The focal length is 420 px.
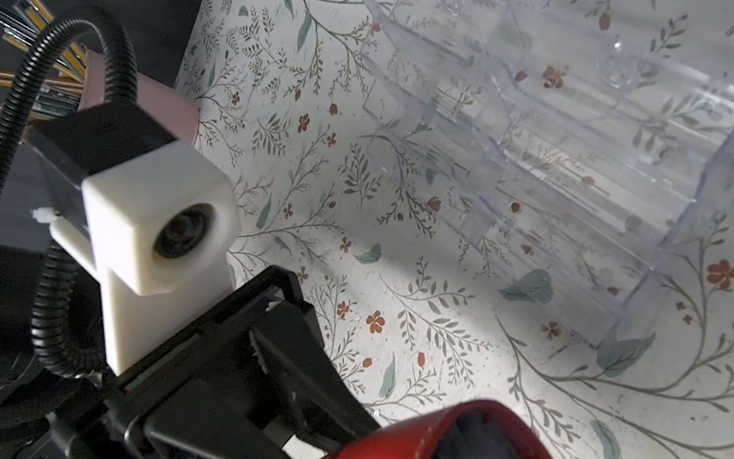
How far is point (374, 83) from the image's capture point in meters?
0.36

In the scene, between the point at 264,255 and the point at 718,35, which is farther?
the point at 264,255

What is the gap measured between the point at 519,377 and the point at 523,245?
0.07m

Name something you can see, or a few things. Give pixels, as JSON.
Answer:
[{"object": "clear organizer", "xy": [553, 145]}]

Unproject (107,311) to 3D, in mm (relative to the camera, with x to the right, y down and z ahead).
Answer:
(-79, 25, 140)

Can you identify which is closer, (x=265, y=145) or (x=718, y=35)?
(x=718, y=35)

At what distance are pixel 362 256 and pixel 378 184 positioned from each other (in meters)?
0.06

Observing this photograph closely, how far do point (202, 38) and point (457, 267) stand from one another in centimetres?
46.7

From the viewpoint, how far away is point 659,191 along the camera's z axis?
204 mm

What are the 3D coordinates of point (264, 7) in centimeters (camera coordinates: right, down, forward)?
(-10.7, -22.1, 49.3)

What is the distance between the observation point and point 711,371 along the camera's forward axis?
0.574 feet

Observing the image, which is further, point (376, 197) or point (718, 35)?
point (376, 197)

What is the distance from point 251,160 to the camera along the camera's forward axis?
46.1 centimetres

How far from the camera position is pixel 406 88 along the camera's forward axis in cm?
33.6

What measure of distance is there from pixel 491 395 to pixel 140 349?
0.19 m

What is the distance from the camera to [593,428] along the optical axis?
204 mm

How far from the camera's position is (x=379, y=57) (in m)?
0.36

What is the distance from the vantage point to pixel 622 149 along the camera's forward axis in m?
0.22
